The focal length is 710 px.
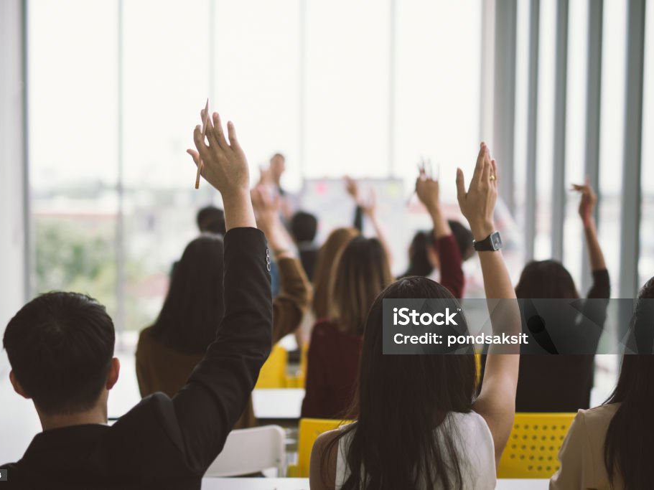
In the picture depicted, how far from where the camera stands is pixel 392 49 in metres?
7.70

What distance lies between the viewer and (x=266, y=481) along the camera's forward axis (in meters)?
1.85

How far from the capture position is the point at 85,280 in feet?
24.9

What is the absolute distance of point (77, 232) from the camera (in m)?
7.54

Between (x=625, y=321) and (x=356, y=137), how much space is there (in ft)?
13.1

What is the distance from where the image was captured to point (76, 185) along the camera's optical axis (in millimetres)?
7461

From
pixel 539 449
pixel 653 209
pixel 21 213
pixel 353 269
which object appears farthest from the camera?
pixel 21 213

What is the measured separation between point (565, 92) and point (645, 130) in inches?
65.4

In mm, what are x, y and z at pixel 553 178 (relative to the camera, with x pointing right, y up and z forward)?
(1973, 575, 6203)

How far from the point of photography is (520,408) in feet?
8.15

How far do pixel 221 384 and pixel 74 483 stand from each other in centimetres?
26

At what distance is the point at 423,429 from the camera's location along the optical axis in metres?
1.35

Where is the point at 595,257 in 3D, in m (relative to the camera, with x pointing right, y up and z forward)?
(1.13, -0.05, 3.00)

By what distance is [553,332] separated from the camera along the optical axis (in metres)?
2.56

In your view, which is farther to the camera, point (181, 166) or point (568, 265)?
point (181, 166)

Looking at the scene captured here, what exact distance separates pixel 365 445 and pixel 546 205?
5659 mm

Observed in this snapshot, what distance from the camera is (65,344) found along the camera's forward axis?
1.11 metres

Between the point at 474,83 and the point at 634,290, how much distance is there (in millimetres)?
3990

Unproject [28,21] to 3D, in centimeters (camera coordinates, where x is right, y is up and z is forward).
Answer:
(-308, 230, 722)

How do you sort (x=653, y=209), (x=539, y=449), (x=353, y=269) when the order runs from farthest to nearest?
(x=653, y=209) → (x=353, y=269) → (x=539, y=449)

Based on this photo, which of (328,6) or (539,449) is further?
(328,6)

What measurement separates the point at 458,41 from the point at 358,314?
5.86m
